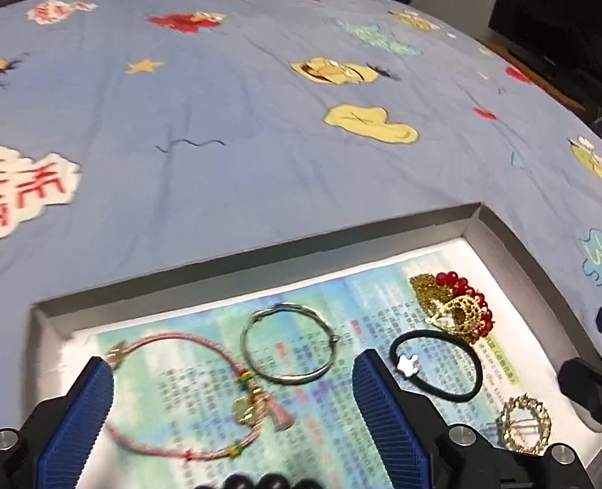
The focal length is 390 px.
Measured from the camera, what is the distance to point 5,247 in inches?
7.84

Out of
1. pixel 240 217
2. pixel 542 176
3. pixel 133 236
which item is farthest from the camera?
pixel 542 176

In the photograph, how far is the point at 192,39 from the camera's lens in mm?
489

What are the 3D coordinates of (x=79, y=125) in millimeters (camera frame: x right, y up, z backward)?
(-200, 115, -304)

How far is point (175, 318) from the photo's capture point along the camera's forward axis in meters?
0.196

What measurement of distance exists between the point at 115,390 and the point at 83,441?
0.310 feet

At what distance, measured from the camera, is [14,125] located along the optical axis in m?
0.289

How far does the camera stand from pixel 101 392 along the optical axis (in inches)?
3.70

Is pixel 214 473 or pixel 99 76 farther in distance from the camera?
pixel 99 76

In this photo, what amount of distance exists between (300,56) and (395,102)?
155 mm

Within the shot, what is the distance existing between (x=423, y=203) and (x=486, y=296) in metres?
0.095

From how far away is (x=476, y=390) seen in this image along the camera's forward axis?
0.197m

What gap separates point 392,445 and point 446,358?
0.141 metres

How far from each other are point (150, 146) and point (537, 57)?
5.264ft

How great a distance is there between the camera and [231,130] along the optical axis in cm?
33.0

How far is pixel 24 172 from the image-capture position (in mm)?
249

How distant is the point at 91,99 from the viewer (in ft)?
1.107

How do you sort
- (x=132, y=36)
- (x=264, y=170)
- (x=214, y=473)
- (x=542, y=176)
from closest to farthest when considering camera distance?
1. (x=214, y=473)
2. (x=264, y=170)
3. (x=542, y=176)
4. (x=132, y=36)

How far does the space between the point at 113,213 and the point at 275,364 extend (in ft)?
0.490

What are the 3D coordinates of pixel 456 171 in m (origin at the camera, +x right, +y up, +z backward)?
(0.156, 0.072, -0.356)

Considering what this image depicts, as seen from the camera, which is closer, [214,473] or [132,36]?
[214,473]

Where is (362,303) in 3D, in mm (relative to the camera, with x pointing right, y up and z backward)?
(37, -35, -226)

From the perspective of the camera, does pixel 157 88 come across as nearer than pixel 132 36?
Yes
